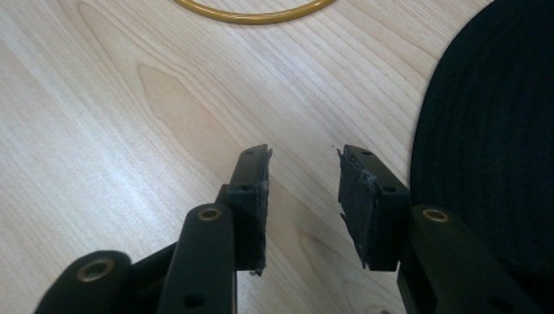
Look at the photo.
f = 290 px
[request] What's the distance from my viewpoint to point x=484, y=79?
[reply] 14.9 cm
[request] how far is it point x=209, y=257 to point x=298, y=178
[reply] 9.5 cm
[request] Give me the depth of point x=209, y=257.
[reply] 5.7 cm
[request] What's the length of the vector from point x=357, y=257 to point x=280, y=136?
[reply] 7.2 cm
[request] How far from point x=484, y=79 is point x=258, y=291?
[reply] 15.9 cm
[request] What's the z-distance of point x=298, y=178 from the camera?
[reply] 14.8 cm
[request] Let me know the depth of point x=258, y=291.
[reply] 13.5 cm
